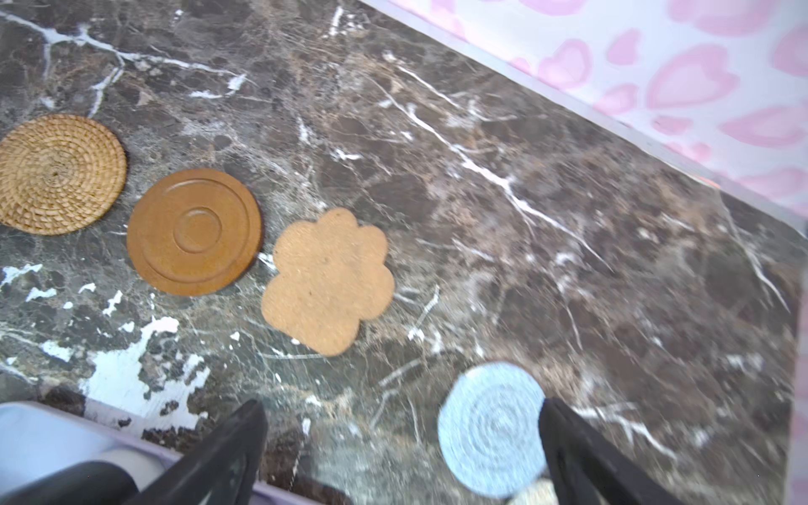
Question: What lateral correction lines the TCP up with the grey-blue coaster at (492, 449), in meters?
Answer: Right by 0.084 m

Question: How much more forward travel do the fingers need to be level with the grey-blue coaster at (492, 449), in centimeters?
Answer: 9.1 cm

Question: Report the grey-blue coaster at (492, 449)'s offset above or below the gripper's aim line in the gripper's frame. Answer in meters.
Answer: Down by 0.176 m

